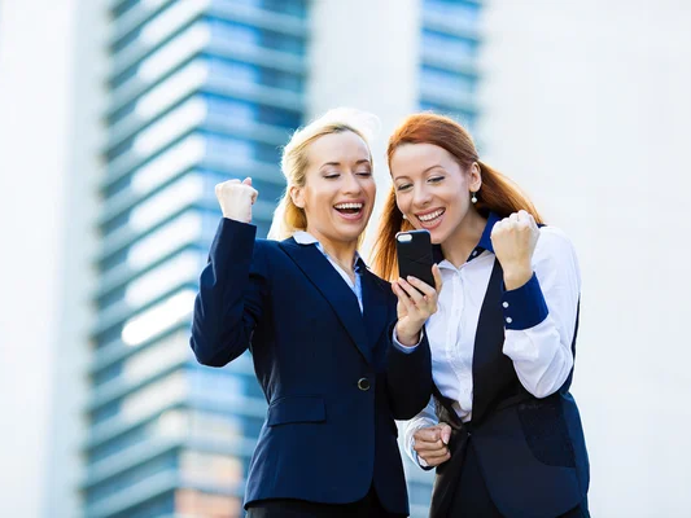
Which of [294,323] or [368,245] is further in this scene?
[368,245]

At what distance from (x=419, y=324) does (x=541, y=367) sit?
364 millimetres

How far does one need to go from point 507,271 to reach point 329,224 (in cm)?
90

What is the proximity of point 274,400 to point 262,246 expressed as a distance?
1.84 ft

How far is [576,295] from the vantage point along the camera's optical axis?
6364 mm

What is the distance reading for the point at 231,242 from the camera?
592 cm

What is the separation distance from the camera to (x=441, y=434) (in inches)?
247

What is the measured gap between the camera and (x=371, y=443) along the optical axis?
19.5 feet

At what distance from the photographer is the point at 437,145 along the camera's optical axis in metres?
6.72

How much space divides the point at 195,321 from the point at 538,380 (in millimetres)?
899

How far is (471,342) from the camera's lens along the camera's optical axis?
6357 mm

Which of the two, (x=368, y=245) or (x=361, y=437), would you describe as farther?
(x=368, y=245)

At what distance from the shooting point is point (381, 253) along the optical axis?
7.27 m

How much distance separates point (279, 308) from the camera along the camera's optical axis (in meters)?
6.25

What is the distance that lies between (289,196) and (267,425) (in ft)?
3.65

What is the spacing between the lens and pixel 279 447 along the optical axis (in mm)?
5874

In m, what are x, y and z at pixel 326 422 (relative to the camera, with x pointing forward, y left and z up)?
(5.93, 0.05, -0.42)

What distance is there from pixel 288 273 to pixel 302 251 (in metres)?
0.20

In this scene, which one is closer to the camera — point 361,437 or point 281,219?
point 361,437

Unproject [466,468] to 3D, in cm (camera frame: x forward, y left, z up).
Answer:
(621, -33, -56)

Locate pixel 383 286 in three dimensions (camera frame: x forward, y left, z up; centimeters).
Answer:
(672, -11, -8)
